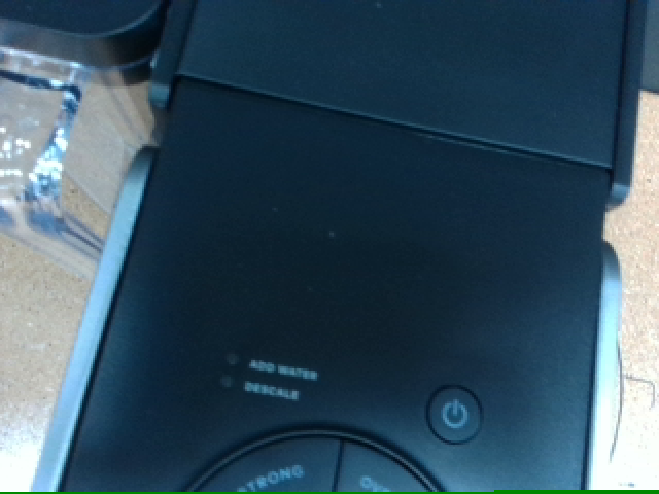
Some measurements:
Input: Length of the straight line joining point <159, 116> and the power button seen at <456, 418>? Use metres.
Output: About 0.099 metres.
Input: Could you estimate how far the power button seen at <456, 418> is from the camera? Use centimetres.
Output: About 13.8 centimetres.
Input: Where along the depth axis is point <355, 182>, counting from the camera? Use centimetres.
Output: About 14.9 centimetres.
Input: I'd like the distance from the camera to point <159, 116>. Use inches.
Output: About 6.0 inches.
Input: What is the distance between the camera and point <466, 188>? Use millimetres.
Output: About 151 millimetres.
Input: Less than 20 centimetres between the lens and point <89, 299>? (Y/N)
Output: Y.
